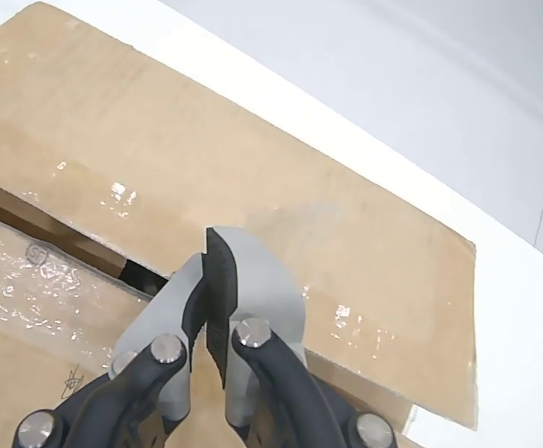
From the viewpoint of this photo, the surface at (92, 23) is 0.373 meters away.
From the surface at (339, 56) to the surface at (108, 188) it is 1.214 meters.
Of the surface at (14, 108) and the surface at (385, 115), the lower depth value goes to the surface at (14, 108).
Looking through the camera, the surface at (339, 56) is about 1.211 meters away.
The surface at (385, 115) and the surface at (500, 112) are 0.509 meters apart.
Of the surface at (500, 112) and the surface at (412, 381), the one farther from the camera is the surface at (500, 112).
